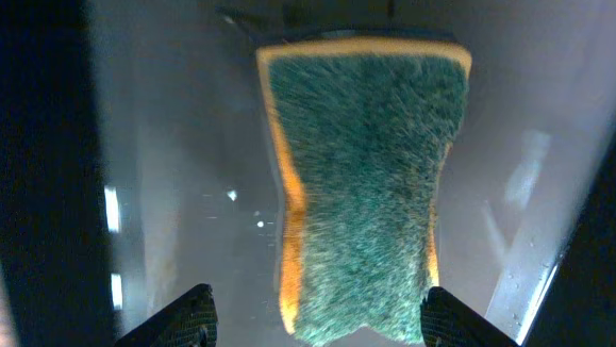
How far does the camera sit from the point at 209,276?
0.446 ft

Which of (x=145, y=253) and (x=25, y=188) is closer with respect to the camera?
(x=25, y=188)

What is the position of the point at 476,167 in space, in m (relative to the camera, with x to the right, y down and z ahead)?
(0.058, -0.002, 0.117)

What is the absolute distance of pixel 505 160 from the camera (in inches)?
4.57

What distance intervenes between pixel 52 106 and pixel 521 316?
0.184 m

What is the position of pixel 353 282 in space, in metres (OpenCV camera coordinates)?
(0.014, 0.032, 0.101)

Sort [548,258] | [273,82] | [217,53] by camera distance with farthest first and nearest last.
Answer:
[548,258]
[217,53]
[273,82]

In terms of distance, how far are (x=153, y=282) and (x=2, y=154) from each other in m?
0.070

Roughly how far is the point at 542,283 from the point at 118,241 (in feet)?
0.544

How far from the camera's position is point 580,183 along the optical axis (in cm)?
11.8

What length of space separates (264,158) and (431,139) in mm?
55

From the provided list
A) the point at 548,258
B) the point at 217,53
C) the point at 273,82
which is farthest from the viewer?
the point at 548,258

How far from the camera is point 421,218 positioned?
0.096 meters

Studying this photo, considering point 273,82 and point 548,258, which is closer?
point 273,82

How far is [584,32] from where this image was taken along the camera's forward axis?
10.2 cm

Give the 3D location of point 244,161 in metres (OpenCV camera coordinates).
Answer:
(-0.022, -0.004, 0.119)

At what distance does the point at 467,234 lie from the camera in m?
0.127

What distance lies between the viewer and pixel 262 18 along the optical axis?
0.104 m

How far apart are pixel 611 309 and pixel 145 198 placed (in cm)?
16.3

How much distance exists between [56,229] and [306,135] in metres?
0.083

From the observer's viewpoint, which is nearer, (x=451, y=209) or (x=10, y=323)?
(x=10, y=323)

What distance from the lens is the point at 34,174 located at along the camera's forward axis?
0.097m

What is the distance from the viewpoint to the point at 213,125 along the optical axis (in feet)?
0.378
